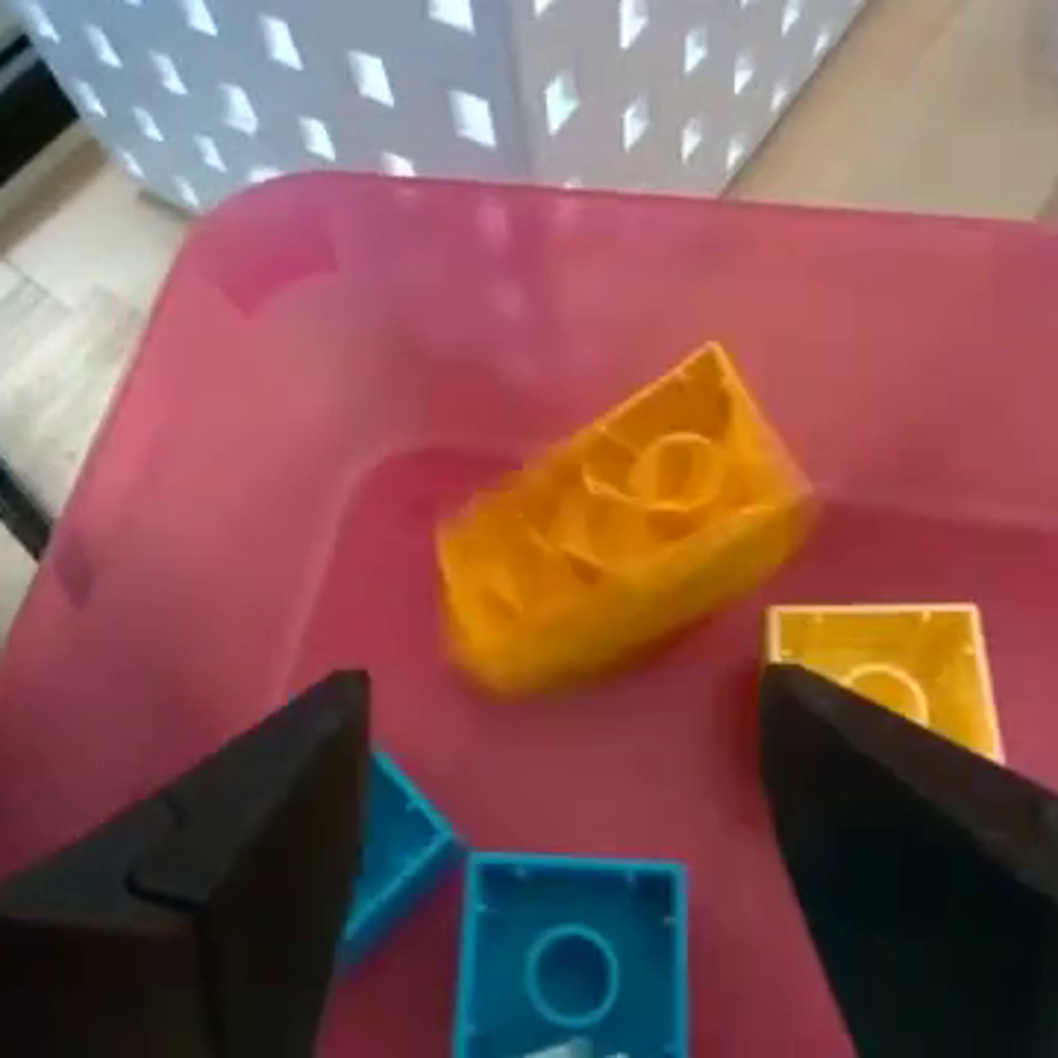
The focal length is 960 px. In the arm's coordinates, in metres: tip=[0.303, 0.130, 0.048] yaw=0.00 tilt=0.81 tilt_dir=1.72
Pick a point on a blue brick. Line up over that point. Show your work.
Blue brick: pixel (571, 971)
Going straight down, the gripper lands at: (599, 804)
Error right in the picture ≈ -0.005 m
Error up in the picture ≈ -0.027 m
Picture right, in the arm's axes = (cos(yaw), sin(yaw)) = (cos(0.00), sin(0.00)) = (1.000, 0.000)
Picture up, in the arm's axes = (-sin(yaw), cos(yaw)) = (0.000, 1.000)
Move = error right × picture right + error up × picture up = -0.005 × (1.000, 0.000) + (-0.027) × (0.000, 1.000) = (-0.005, -0.027) m
Goal = tip + move = (0.303, 0.130) + (-0.005, -0.027) = (0.298, 0.103) m
Distance to move = √((-0.005)² + (-0.027)²) = 0.027 m
Lined up already (within 0.02 m)? 0.027 ≥ 0.02, so no
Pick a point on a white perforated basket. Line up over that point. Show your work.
White perforated basket: pixel (583, 92)
Going straight down, the gripper lands at: (599, 804)
Error right in the picture ≈ 0.006 m
Error up in the picture ≈ 0.096 m
Picture right, in the arm's axes = (cos(yaw), sin(yaw)) = (cos(0.00), sin(0.00)) = (1.000, 0.000)
Picture up, in the arm's axes = (-sin(yaw), cos(yaw)) = (0.000, 1.000)
Move = error right × picture right + error up × picture up = 0.006 × (1.000, 0.000) + 0.096 × (0.000, 1.000) = (0.006, 0.096) m
Goal = tip + move = (0.303, 0.130) + (0.006, 0.096) = (0.309, 0.226) m
Distance to move = √(0.006² + 0.096²) = 0.096 m
Lined up already (within 0.02 m)? 0.096 ≥ 0.02, so no
